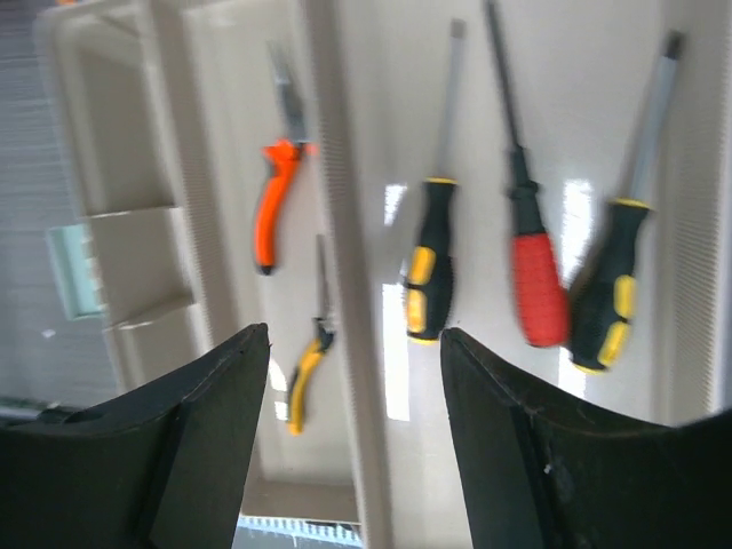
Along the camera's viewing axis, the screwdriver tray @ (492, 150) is 0.226 m out.
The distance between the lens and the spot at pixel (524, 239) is 0.218 m.
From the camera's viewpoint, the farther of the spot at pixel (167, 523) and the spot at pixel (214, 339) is the spot at pixel (214, 339).
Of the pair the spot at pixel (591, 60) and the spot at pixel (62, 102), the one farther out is the spot at pixel (62, 102).
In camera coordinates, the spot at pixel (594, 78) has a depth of 0.209 m.
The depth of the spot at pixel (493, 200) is 0.231 m.
